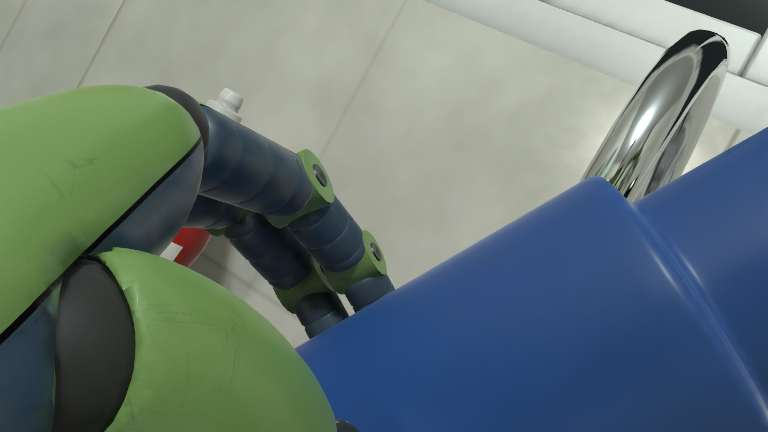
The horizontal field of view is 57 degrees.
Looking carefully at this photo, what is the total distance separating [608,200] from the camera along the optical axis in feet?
0.491

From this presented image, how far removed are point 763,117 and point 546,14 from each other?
0.650ft

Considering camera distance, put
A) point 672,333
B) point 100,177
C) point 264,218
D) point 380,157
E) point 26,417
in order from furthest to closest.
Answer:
1. point 380,157
2. point 264,218
3. point 672,333
4. point 100,177
5. point 26,417

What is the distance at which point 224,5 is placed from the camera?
2.330 ft

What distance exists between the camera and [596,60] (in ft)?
1.994

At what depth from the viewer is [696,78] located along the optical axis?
0.972 ft

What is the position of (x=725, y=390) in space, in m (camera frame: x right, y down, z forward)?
(0.063, 0.032, 0.130)

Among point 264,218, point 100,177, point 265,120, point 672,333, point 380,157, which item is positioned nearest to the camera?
point 100,177

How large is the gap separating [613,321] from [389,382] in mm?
48

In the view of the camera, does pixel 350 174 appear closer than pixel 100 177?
No

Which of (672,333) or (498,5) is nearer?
(672,333)

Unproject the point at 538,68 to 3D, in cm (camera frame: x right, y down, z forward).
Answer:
(12.8, -12.2, 58.8)

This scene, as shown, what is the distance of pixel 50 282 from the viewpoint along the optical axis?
0.073m

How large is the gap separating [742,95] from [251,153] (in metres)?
0.527

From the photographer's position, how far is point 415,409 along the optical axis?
0.146 metres

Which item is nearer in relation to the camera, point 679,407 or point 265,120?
point 679,407

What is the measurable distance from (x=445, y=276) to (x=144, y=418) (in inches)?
3.73

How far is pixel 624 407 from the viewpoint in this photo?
0.134 m

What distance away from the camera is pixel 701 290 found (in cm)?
14.0

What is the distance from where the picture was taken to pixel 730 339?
138 mm

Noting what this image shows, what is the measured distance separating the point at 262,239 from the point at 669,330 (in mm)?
109

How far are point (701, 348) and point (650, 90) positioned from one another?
0.604 ft

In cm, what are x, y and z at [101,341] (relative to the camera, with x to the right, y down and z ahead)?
(-3.0, 1.3, 7.6)
